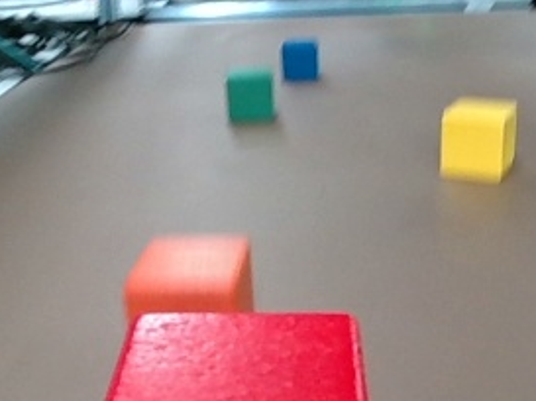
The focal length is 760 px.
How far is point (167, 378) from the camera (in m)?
0.147
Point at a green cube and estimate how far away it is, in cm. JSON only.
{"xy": [250, 85], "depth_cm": 79.2}
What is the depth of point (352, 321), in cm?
16.1
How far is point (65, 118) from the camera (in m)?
0.852
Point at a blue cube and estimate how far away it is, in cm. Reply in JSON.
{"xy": [299, 50], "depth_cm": 100.4}
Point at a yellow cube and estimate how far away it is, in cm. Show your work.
Pixel: (478, 128)
Edge pixels: (476, 179), (480, 99)
Size in the image = sqrt((480 - 476)^2 + (179 - 99)^2) = 80 px
Actual size: about 6.5 cm
Depth = focal length * actual size / size in the image = 760 * 6.5 / 80 = 61.8 cm
